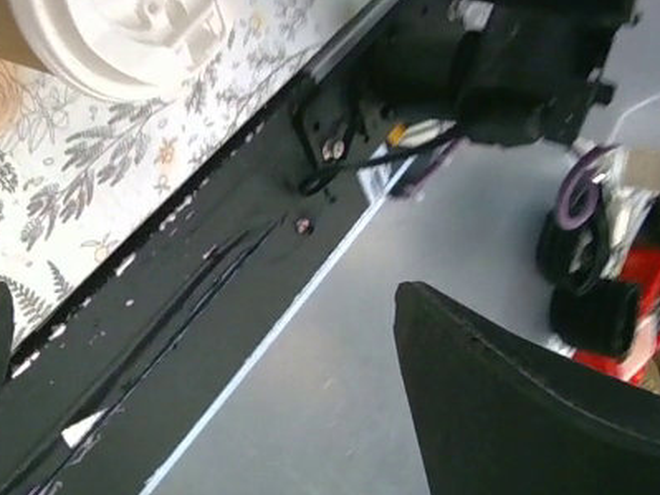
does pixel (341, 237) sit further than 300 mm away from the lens yes
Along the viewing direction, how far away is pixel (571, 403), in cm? 8.8 cm
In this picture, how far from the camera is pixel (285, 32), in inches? 16.7 in
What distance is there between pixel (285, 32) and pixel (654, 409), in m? 0.374 m
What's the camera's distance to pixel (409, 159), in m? 0.570 m
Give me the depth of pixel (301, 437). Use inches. 20.6 in
